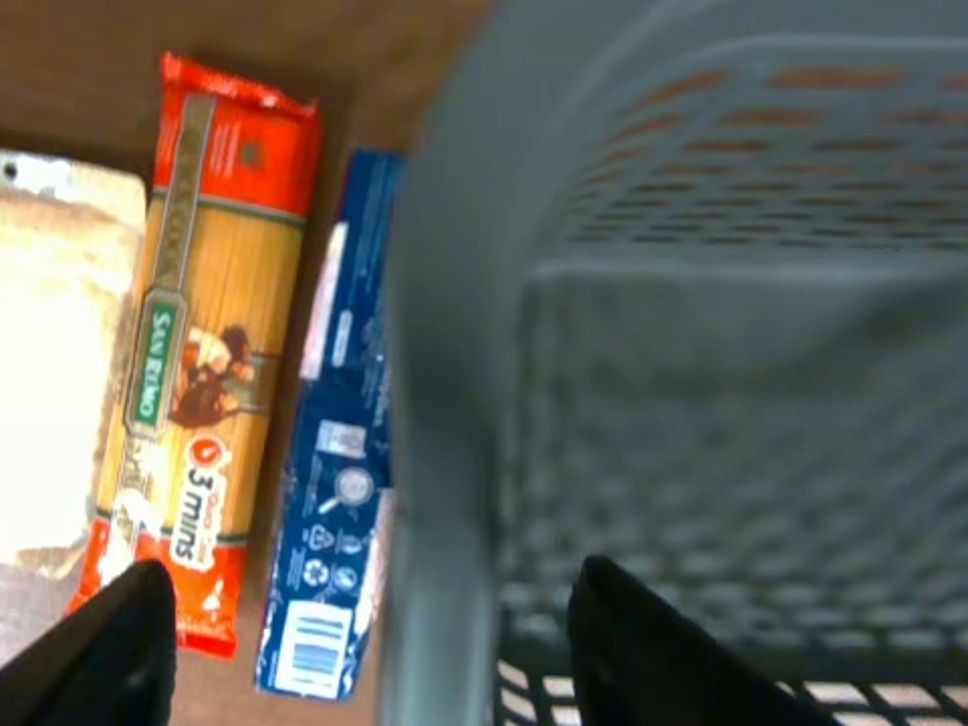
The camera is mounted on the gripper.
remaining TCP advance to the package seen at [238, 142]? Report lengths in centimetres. 29.0
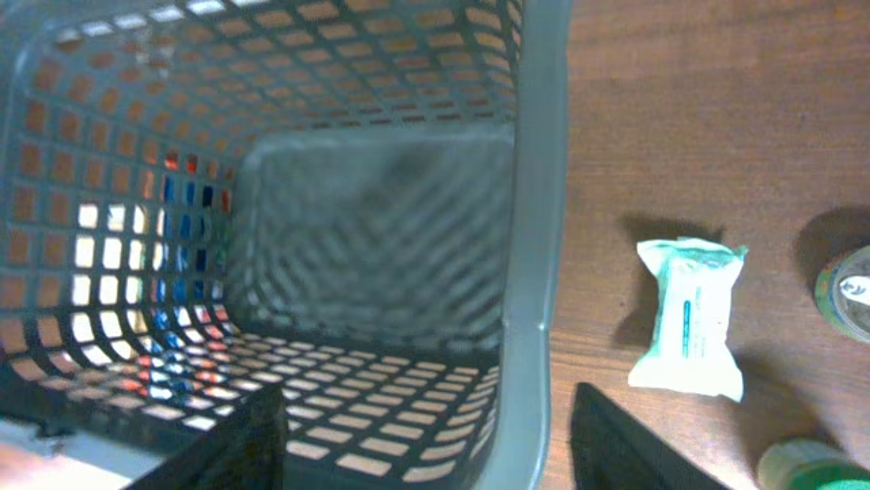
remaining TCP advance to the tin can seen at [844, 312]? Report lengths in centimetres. 19.8
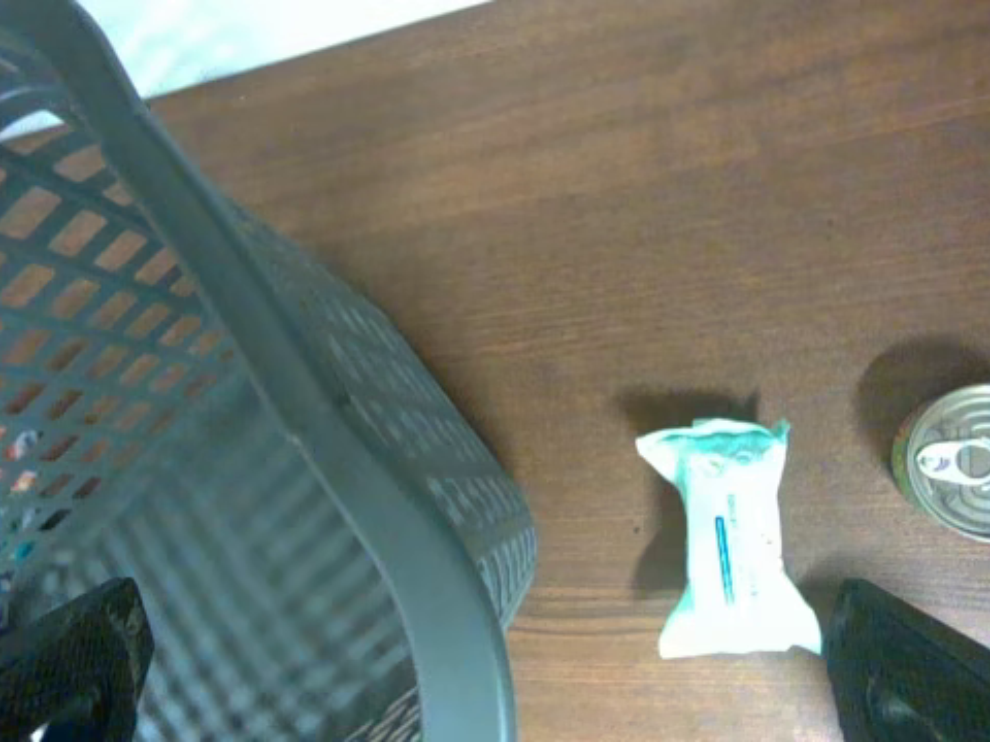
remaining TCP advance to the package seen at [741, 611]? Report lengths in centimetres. 18.9
